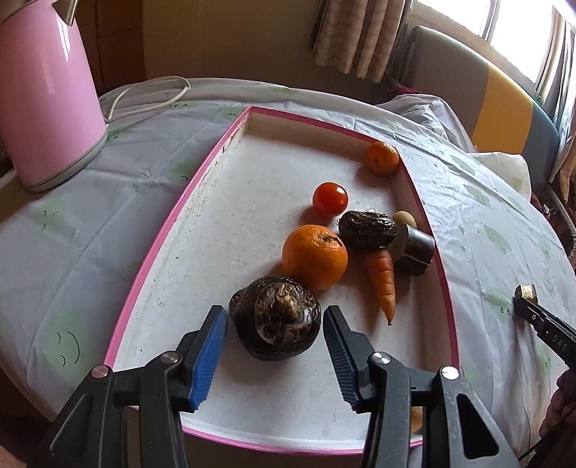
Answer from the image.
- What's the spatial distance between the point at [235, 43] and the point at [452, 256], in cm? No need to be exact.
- Approximately 135 cm.
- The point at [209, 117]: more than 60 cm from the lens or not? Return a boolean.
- False
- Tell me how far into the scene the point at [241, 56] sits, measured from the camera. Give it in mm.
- Somewhere near 1028 mm.
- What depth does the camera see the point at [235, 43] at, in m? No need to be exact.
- Close to 0.98 m.
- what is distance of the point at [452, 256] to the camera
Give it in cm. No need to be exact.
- Estimated at 21 cm.
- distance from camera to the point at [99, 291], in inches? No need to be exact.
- About 5 in from the camera.
